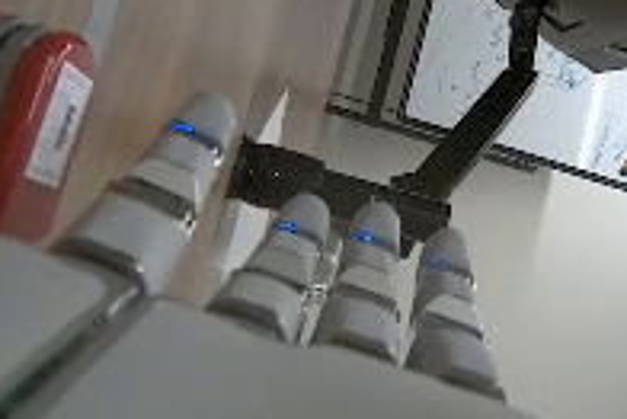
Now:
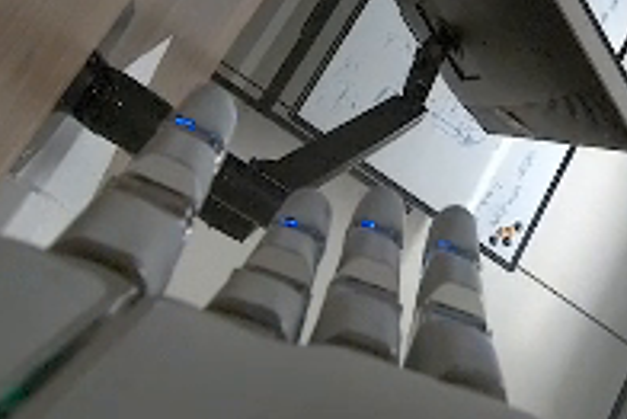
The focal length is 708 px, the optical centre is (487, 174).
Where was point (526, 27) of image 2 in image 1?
out of view
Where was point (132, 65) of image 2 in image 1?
[264, 130]
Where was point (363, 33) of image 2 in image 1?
[441, 16]
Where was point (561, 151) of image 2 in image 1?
out of view
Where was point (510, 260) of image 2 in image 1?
out of view
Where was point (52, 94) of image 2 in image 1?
[220, 188]
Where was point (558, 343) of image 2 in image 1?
out of view
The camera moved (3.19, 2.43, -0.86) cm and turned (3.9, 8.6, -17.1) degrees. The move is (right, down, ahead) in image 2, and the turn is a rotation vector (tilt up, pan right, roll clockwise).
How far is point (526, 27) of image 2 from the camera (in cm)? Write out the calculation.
Same point in image 1: out of view, so can't triangulate
Depth: about 75.1 cm
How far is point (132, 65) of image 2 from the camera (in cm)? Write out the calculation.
Same point in image 1: (264, 130)
Lens distortion: small, but non-square pixels can throw off triangulation
Depth: about 73.6 cm
